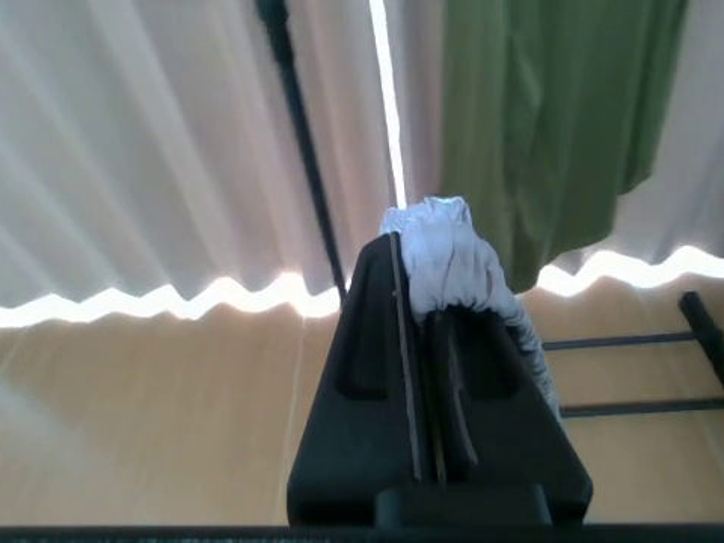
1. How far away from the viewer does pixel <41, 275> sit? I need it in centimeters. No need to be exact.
128
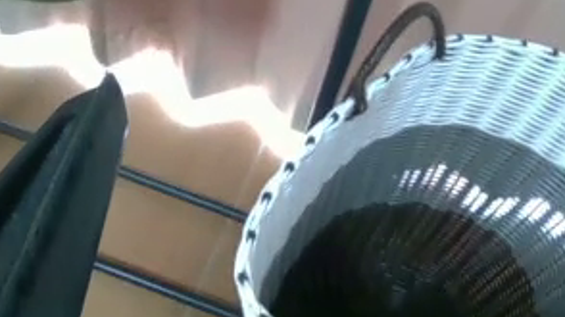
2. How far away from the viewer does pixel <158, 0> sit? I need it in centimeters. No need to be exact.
97
